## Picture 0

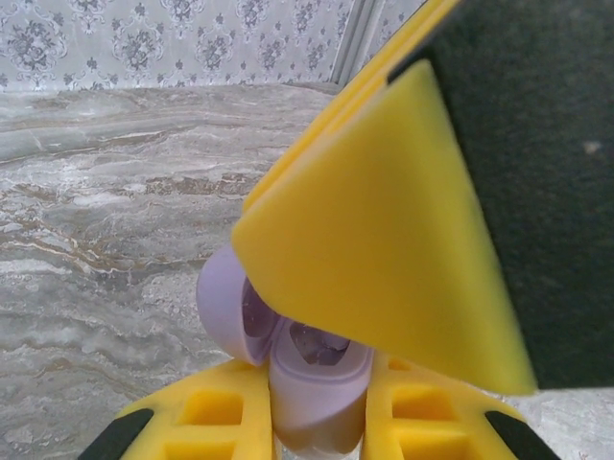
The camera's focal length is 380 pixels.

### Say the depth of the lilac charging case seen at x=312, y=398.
~0.066 m.

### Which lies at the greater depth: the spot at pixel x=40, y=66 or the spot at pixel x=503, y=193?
The spot at pixel x=40, y=66.

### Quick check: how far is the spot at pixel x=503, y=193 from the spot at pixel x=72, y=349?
~0.228 m.

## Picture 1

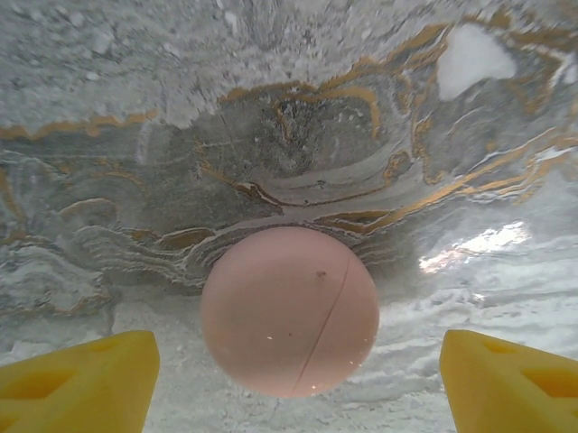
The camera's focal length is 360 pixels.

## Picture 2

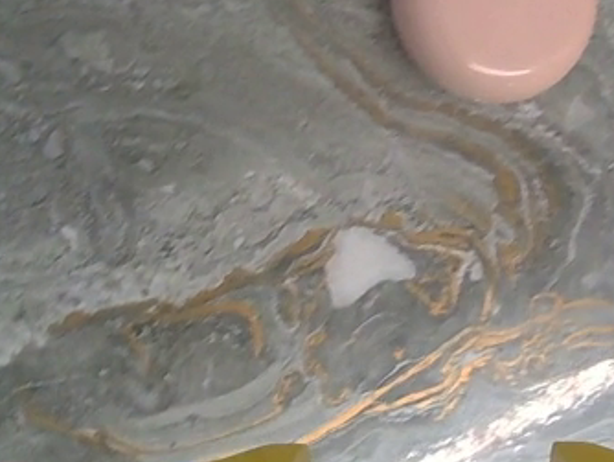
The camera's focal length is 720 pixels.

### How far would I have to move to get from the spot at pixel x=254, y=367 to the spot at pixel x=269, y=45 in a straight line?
~0.073 m.

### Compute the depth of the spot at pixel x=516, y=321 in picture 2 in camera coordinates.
~0.182 m.

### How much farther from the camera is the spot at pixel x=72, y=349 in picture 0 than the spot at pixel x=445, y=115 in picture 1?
0.098 m.

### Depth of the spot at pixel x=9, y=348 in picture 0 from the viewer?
~0.189 m.

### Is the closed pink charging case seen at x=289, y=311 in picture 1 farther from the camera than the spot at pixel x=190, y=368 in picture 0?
No.

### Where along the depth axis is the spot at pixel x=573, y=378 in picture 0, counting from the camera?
~0.038 m.

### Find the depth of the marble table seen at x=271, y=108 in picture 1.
~0.096 m.

